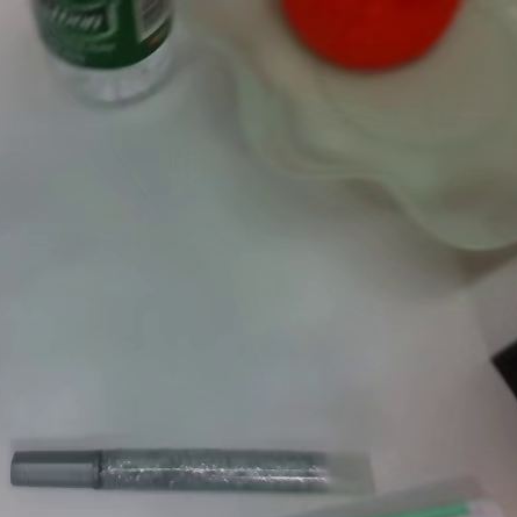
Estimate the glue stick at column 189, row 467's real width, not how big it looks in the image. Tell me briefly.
About 1.5 cm across.
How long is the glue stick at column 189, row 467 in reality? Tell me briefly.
It comes to about 13.3 cm.
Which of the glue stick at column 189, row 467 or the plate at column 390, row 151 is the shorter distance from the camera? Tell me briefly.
The glue stick is closer to the camera.
